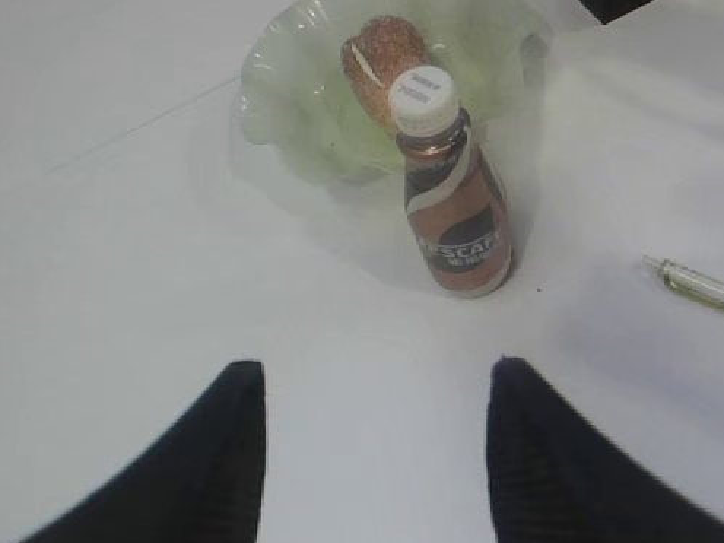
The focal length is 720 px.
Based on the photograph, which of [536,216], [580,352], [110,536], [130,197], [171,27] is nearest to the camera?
[110,536]

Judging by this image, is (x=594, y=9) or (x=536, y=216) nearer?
(x=536, y=216)

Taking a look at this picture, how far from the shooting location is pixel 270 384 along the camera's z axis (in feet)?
1.528

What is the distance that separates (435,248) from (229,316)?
170 mm

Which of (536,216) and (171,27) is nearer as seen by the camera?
(536,216)

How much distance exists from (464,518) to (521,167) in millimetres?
232

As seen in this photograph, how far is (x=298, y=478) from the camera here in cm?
43.1

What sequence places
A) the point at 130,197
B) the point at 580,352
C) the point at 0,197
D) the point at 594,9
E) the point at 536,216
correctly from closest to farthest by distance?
the point at 580,352 → the point at 536,216 → the point at 594,9 → the point at 130,197 → the point at 0,197

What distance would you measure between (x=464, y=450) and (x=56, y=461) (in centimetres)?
27.0

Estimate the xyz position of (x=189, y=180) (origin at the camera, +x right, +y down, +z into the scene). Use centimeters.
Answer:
(-14.0, -7.4, 57.6)

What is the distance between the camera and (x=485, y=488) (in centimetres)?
39.8

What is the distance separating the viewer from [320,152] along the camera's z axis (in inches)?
20.94

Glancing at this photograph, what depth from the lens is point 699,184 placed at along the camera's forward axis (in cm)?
44.6

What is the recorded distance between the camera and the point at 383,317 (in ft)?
1.528

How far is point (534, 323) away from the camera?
434 millimetres

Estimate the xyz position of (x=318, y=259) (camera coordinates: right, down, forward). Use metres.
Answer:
(-0.030, -0.009, 0.502)

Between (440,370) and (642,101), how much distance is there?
0.769 ft

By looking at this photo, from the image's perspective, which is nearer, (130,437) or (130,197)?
(130,437)

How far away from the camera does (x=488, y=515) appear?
1.283 feet

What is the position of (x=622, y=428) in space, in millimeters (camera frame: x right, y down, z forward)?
(139, 83, 392)

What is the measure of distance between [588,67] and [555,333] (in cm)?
21.2

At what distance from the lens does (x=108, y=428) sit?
1.594 ft

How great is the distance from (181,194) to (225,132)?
6.6 centimetres
